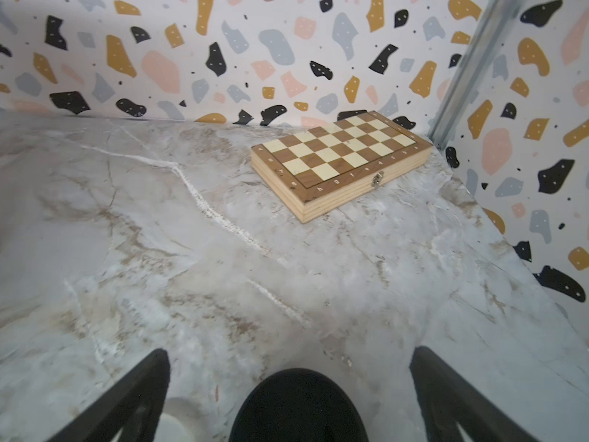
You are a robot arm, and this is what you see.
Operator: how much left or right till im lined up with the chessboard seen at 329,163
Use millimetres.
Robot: My estimate is 46 millimetres to the right.
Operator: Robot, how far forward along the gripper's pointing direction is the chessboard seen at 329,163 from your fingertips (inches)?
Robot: Roughly 9.6 inches.
